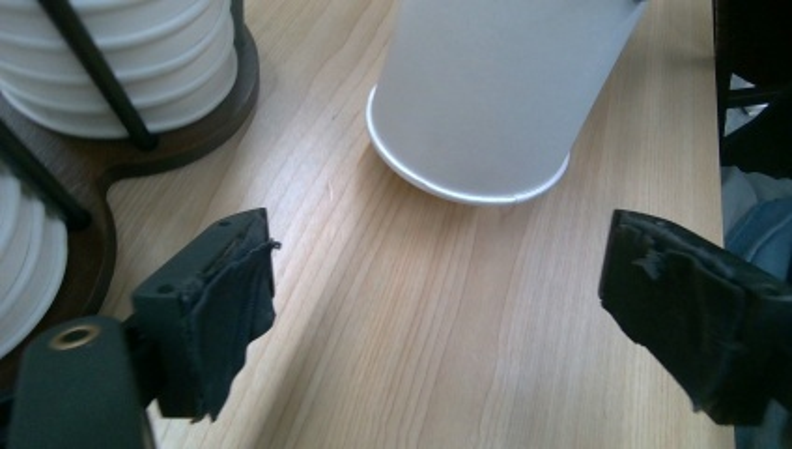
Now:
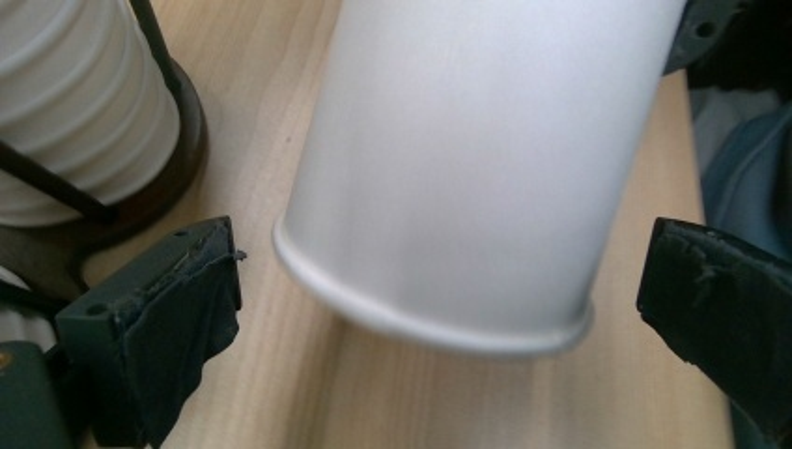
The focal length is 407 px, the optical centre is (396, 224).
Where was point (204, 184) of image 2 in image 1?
[245, 139]
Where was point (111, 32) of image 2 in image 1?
out of view
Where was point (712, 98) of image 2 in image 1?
[734, 174]
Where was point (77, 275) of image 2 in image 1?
[102, 193]
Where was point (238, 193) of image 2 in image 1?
[275, 154]
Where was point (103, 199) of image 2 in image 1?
[150, 125]
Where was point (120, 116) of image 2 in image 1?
[192, 43]
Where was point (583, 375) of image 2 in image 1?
[587, 405]
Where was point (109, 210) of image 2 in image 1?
[151, 137]
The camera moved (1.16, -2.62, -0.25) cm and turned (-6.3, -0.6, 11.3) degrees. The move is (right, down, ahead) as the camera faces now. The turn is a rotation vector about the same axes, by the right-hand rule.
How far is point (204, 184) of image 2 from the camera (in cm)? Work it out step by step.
Same point in image 1: (245, 139)
Lens distortion: small
Corrected for the turn = (245, 139) rotated by (6.3, 0.6, -11.3) degrees = (228, 124)
Parallax in y = 124 − 184 = -60 px
Pixels from centre = 124 − 224 = -100 px
Depth = (focal length × move down − pixels from centre × move ahead) / parallax = (407 × (-2.62) − (-100) × (-0.25)) / (-60) = (-1066.34 − 25) / (-60) = -1091.34 / (-60) = 18.2 cm
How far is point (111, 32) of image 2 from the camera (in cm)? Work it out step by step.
Same point in image 1: out of view, so can't triangulate
Depth by eye ≈ 12.2 cm
